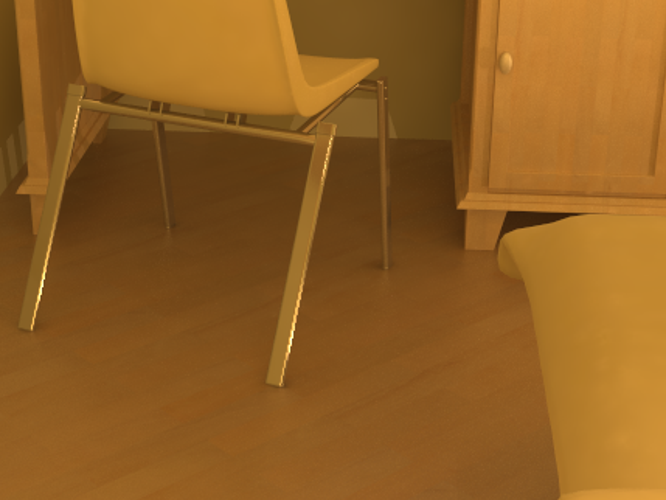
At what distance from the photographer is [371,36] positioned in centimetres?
338

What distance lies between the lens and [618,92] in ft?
8.85

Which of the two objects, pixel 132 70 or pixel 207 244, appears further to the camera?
pixel 207 244

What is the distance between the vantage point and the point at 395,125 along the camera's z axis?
347 centimetres

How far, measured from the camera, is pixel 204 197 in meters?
3.10

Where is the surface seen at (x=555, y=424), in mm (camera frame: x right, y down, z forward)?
(249, 196, 1537)

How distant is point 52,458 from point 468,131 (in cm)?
140

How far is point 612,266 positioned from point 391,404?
619 mm

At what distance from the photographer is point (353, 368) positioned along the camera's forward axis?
2.39 metres

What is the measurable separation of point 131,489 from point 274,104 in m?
0.69

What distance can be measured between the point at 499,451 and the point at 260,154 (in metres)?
1.40

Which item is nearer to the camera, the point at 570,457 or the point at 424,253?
the point at 570,457

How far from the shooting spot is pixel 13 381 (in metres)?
2.34

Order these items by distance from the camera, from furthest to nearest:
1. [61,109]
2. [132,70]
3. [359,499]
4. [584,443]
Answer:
[61,109] → [132,70] → [359,499] → [584,443]

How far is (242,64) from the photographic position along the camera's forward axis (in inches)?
90.0

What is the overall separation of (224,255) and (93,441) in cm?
73

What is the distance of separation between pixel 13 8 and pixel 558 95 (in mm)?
1270

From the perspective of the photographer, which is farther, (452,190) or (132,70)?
(452,190)

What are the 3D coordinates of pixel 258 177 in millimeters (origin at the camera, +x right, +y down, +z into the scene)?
(-173, -168, 3218)

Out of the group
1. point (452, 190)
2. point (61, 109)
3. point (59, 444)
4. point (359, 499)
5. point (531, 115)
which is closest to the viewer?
point (359, 499)

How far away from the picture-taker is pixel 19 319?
2508 mm

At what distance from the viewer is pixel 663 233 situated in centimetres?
186

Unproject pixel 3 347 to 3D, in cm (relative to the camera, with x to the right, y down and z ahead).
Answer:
(-58, 17, 245)
